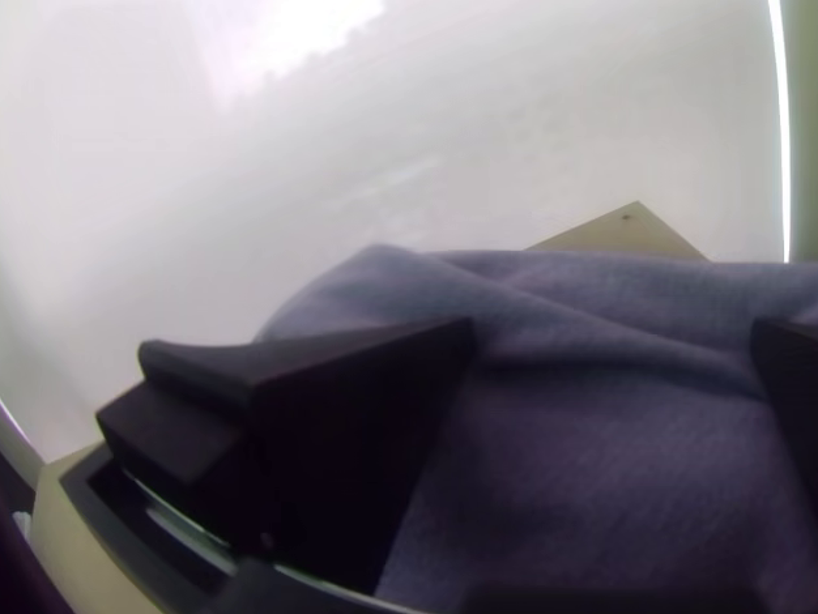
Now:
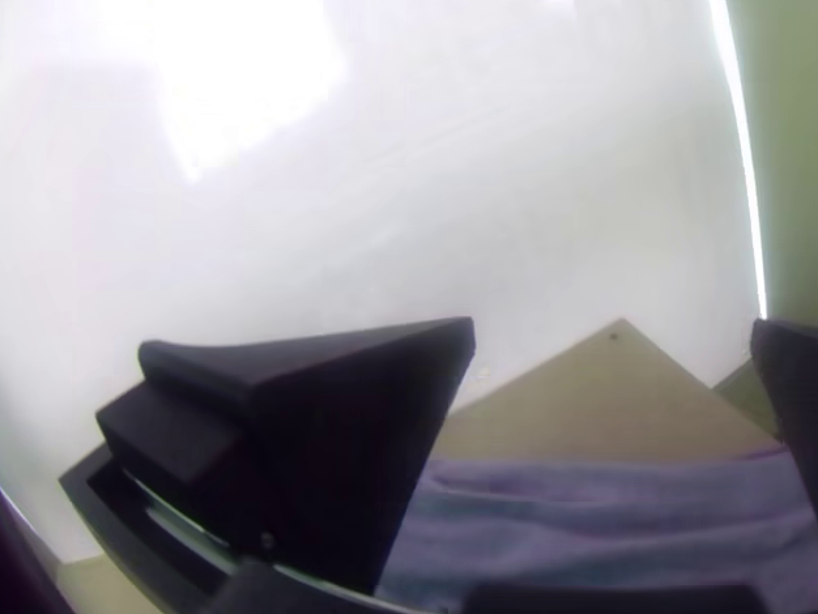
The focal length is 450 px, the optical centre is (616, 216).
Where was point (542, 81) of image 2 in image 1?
out of view
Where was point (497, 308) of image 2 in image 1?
[510, 191]
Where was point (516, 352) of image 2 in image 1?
[526, 242]
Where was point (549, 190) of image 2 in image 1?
[575, 72]
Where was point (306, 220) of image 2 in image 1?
[324, 83]
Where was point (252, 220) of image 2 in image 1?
[270, 82]
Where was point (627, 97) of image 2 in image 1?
out of view
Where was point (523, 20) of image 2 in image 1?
out of view
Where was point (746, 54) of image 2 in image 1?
out of view
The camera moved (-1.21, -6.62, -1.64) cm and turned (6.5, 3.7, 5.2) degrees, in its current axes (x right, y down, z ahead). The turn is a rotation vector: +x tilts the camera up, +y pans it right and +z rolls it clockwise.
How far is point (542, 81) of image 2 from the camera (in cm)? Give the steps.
Match in image 1: out of view, so can't triangulate
Depth by eye ≈ 45.6 cm
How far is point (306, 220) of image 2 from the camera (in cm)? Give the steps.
Match in image 1: (324, 83)
Lens distortion: too large to triangulate
Depth by eye ≈ 36.4 cm
